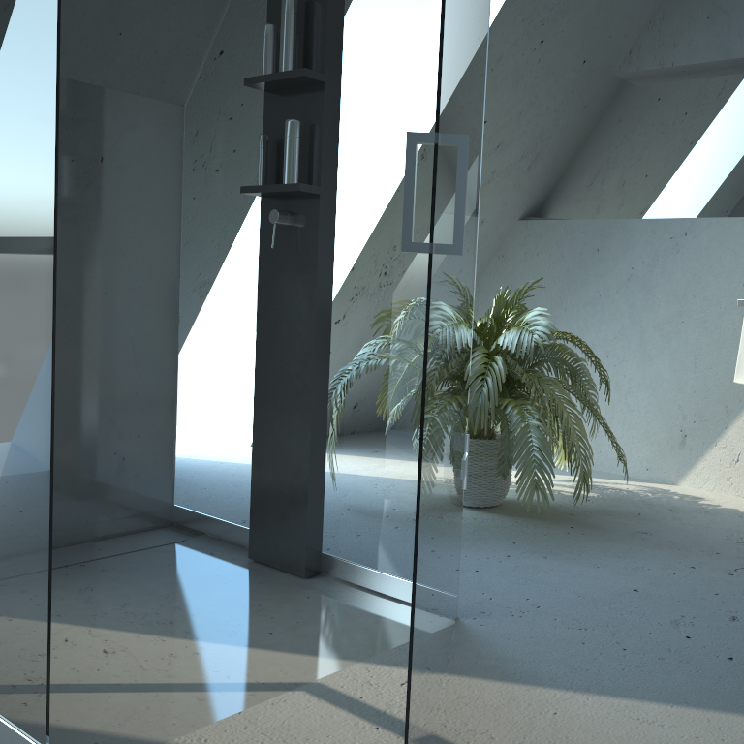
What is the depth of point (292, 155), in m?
2.30
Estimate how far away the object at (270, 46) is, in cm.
235.2
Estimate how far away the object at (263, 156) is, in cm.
238.7
